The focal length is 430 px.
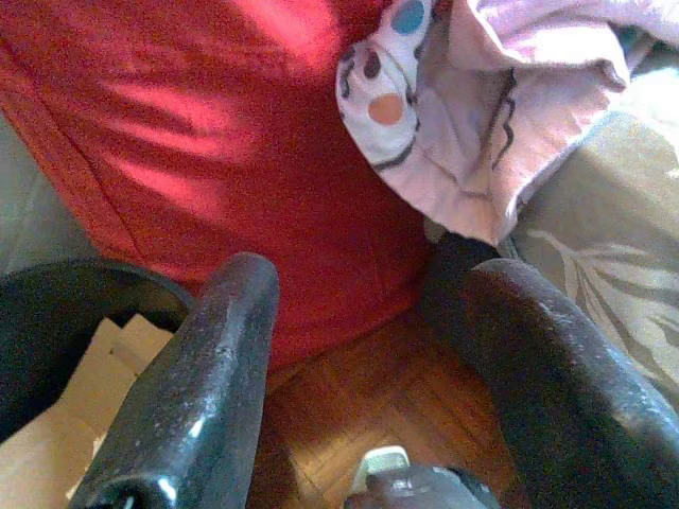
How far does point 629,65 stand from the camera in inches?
13.15

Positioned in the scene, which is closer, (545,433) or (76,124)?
(545,433)

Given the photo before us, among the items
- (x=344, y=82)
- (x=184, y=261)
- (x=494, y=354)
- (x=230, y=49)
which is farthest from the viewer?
(x=184, y=261)

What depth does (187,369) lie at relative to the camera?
0.202 feet

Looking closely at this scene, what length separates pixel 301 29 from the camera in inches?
11.83

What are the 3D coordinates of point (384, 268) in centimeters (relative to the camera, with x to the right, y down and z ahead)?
(6.6, 1.9, 60.4)

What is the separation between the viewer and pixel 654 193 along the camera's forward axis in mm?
309

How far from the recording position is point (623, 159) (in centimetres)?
31.9

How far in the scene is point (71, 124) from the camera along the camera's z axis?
0.930ft

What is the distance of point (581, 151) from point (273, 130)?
247mm

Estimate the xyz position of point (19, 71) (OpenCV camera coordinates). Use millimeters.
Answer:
(-185, -107, 250)

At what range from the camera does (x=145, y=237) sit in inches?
14.93

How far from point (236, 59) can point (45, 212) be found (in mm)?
282

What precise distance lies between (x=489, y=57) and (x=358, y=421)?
0.476m

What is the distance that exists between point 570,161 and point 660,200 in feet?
0.226

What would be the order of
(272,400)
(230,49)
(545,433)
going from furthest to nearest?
(272,400), (230,49), (545,433)

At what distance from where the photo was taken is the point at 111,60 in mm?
254

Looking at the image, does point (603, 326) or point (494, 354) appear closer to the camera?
point (494, 354)

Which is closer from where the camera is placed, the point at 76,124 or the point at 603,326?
the point at 76,124

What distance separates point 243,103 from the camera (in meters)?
0.319

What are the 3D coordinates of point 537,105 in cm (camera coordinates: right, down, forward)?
(15.3, -11.5, 32.4)

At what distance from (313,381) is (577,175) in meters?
0.437

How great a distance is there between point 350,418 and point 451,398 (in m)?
0.147
